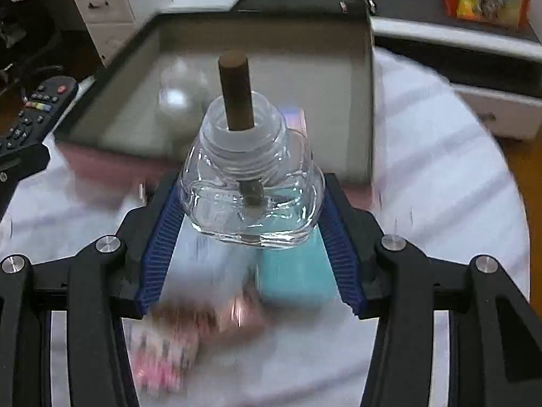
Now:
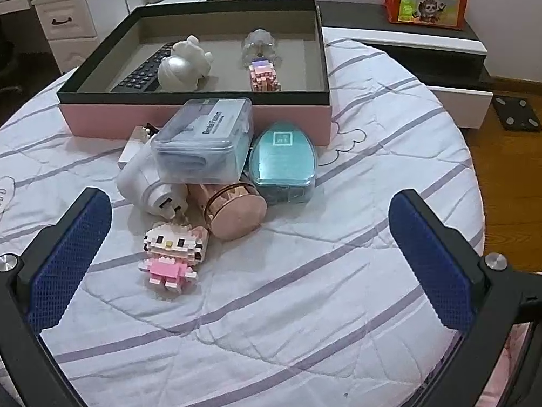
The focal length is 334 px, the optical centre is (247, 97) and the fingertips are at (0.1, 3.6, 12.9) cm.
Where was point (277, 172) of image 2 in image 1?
[289, 282]
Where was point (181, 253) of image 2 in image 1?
[165, 360]
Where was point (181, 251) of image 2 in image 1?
[165, 359]
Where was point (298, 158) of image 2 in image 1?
[317, 262]
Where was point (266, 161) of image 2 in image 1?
[279, 261]
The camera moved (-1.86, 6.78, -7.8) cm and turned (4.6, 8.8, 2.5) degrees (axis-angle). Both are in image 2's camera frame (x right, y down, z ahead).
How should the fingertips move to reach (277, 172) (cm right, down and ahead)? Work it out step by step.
In image 1: (289, 282)
Lens distortion: too large to triangulate
Depth ≈ 24.9 cm
Right of the camera = (x - centre x) · depth / focal length = (277 - 247) · 24.9 / 334 = 2.2 cm
Down from the camera = (y - centre y) · depth / focal length = (172 - 97) · 24.9 / 334 = 5.6 cm
Offset = (right, down, depth) - fingertips = (2.2, 5.6, 24.9) - (0.1, 3.6, 12.9) = (2.1, 2.0, 12.0) cm
Between the fingers? no
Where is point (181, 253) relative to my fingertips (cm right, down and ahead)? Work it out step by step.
In image 1: (165, 360)
Lens distortion: too large to triangulate
Depth ≈ 20.8 cm
Right of the camera ≈ -4.5 cm
Down from the camera ≈ 10.6 cm
Offset = (right, down, depth) - fingertips = (-4.5, 10.6, 20.8) - (0.1, 3.6, 12.9) = (-4.6, 7.0, 7.9) cm
Between the fingers? no
